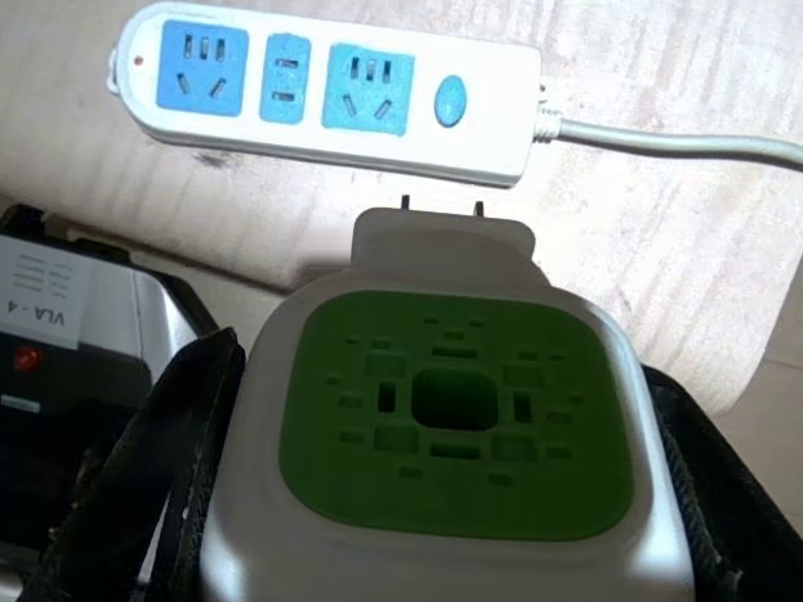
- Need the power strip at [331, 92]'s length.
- 0.178 meters end to end.
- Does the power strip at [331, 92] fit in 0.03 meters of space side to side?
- no
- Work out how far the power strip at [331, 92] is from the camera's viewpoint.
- I'd say 0.350 meters.
